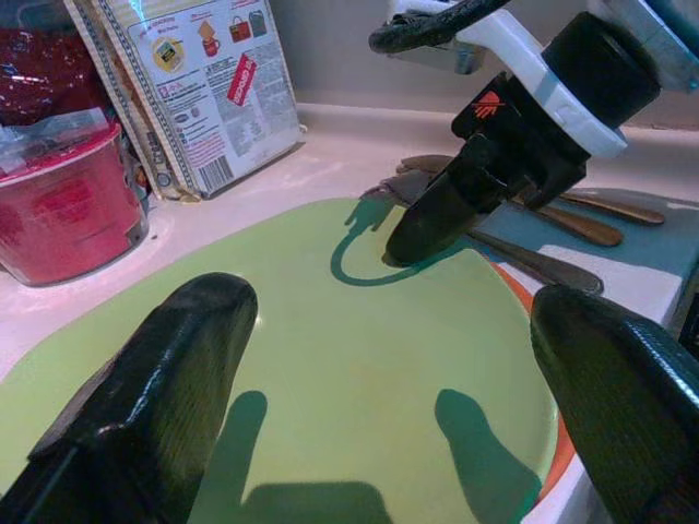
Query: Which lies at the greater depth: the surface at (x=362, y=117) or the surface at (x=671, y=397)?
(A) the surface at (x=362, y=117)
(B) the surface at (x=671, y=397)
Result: (A)
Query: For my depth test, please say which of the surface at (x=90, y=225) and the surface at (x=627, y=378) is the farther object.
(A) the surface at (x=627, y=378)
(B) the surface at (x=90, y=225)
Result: (B)
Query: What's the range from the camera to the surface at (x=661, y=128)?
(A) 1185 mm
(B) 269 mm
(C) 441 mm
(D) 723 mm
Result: (B)
